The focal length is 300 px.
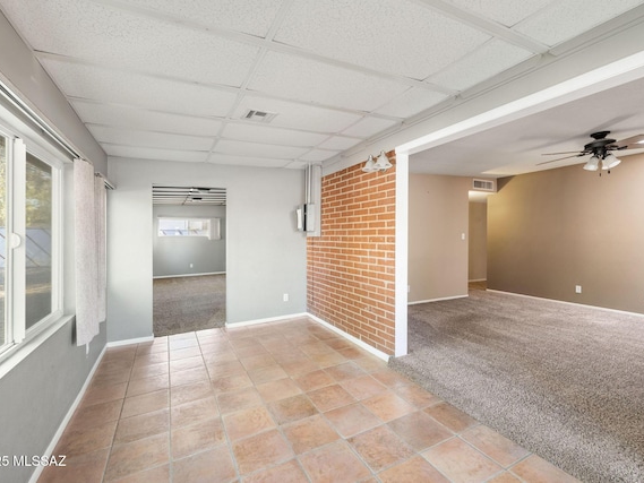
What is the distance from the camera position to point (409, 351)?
323cm

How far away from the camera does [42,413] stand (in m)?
1.82

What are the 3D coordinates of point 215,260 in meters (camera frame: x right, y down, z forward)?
(-3.58, 0.66, 10.32)

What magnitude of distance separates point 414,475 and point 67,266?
290cm

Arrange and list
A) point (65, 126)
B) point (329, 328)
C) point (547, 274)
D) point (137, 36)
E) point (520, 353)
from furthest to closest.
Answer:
1. point (547, 274)
2. point (329, 328)
3. point (520, 353)
4. point (65, 126)
5. point (137, 36)

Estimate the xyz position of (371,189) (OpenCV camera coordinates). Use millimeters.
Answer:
(569, -588, 3420)

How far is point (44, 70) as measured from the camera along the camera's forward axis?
1.85 metres

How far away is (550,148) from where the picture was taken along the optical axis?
13.4 ft

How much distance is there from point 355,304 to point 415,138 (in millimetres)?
2024

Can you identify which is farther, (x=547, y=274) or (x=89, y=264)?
(x=547, y=274)

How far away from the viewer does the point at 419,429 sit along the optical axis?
2082 millimetres

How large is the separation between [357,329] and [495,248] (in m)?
4.53

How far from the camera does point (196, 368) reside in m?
3.13

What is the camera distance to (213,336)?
13.3 ft

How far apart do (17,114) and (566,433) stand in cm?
361

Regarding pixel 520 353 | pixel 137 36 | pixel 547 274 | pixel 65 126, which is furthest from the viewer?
pixel 547 274

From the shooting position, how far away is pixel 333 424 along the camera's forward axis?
2.16 meters

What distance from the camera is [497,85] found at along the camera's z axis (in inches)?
77.8

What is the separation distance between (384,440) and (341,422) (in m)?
0.34

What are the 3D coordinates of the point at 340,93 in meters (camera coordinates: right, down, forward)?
(0.13, -1.07, 2.19)

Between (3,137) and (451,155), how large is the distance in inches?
177

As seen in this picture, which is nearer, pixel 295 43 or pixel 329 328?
pixel 295 43

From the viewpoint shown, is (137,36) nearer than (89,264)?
Yes
